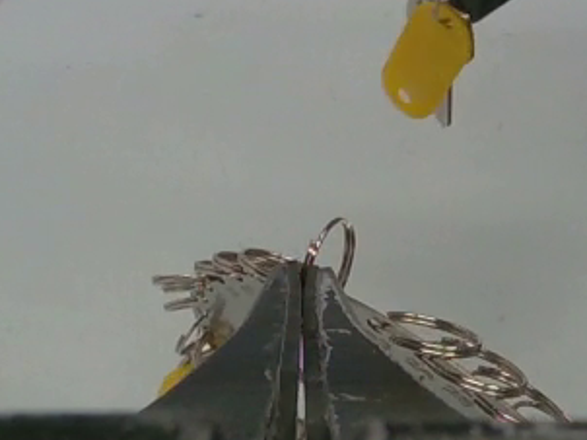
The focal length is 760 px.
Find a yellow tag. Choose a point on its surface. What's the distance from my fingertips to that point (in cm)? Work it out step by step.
Where the fingertips would meet: pixel (300, 285), depth ≈ 14.9 cm
Yellow tag: pixel (434, 47), depth ≈ 21.4 cm
Forward = object depth - fingertip depth = 21.4 - 14.9 = 6.5 cm
Right of the fingertips ≈ 3.7 cm
Down from the fingertips ≈ -5.9 cm
Total distance = √(forward² + right² + down²) = √(6.5² + 3.7² + (-5.9)²) = 9.5 cm
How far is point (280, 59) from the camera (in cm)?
67.1
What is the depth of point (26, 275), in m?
0.570
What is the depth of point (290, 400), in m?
0.087
